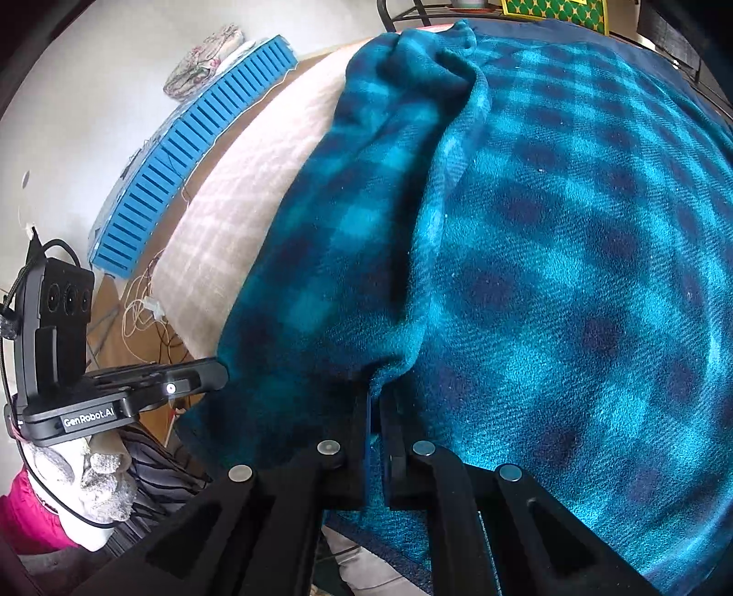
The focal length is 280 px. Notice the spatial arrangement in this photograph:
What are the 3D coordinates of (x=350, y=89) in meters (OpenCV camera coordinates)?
(-0.015, -0.193, 0.180)

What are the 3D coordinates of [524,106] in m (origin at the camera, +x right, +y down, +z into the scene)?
(0.112, -0.151, 0.136)

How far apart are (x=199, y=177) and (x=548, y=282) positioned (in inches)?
56.29

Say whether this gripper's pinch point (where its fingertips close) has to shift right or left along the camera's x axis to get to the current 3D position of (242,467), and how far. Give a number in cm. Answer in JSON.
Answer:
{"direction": "left", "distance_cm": 3.7}

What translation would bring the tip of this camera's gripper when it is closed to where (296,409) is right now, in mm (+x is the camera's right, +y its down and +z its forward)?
(-37, 9, 1)

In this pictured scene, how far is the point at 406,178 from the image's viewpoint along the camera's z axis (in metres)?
0.145

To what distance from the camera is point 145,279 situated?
942mm

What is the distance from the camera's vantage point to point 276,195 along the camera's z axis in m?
0.211

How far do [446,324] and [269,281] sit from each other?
10.7 centimetres

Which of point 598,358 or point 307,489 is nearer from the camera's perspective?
point 307,489

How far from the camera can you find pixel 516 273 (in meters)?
0.112

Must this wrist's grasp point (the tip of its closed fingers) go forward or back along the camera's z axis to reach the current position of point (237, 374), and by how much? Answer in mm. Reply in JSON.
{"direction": "forward", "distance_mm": 26}

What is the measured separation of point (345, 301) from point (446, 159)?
9.4 cm

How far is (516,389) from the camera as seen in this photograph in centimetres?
9.9

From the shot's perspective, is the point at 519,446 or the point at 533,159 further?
the point at 533,159

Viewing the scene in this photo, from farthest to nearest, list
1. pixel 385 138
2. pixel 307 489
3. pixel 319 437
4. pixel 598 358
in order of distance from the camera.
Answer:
1. pixel 385 138
2. pixel 319 437
3. pixel 598 358
4. pixel 307 489

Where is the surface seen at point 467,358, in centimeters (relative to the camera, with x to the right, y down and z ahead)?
(4.1, 1.7, 11.0)

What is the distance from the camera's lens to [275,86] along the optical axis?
1.166 metres

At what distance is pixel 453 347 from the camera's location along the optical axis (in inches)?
4.47

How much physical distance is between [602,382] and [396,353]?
0.293 feet

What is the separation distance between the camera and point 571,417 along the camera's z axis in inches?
3.33

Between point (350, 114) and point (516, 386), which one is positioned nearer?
point (516, 386)

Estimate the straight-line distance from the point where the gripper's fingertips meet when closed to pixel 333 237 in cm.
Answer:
8.5

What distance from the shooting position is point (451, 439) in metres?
0.101

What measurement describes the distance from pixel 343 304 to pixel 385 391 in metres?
0.047

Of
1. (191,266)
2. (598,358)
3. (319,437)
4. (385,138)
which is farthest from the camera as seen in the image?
(191,266)

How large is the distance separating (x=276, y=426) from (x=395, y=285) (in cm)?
9.2
